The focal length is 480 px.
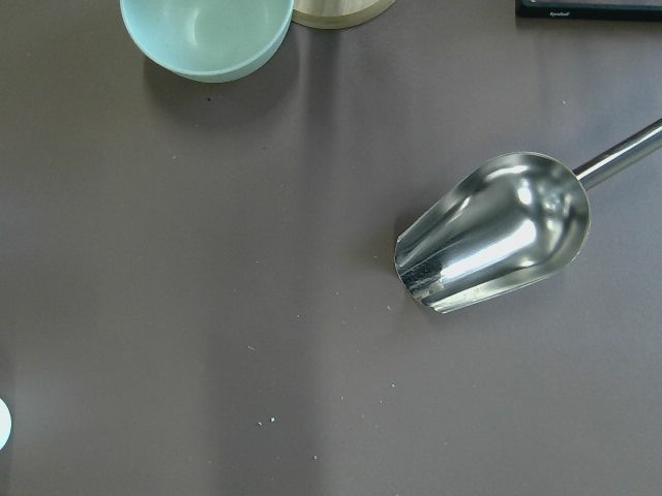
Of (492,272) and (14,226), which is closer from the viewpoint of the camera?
(492,272)

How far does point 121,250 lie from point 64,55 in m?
0.182

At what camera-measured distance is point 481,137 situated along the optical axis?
1.306 feet

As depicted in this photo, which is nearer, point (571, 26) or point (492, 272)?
point (492, 272)

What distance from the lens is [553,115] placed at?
397 millimetres

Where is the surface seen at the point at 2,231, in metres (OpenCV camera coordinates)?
(-0.285, -0.013, 0.412)

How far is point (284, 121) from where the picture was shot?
1.334 feet

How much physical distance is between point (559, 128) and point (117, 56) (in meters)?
0.383

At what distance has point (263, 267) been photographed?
0.399 meters

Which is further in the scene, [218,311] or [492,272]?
[218,311]

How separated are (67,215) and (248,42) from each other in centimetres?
21.3

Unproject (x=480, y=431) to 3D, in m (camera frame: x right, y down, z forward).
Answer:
(0.118, 0.148, 0.382)

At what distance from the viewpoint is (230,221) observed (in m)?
0.403

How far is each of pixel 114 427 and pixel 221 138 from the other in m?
0.257

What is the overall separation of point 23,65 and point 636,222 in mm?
540

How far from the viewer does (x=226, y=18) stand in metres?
0.405

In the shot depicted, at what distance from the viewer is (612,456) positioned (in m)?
0.376

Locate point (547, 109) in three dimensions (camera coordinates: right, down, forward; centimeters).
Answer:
(17.9, -11.4, 39.7)

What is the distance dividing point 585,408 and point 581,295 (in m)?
0.090

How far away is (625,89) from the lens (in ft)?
1.295

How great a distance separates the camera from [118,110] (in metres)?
0.414
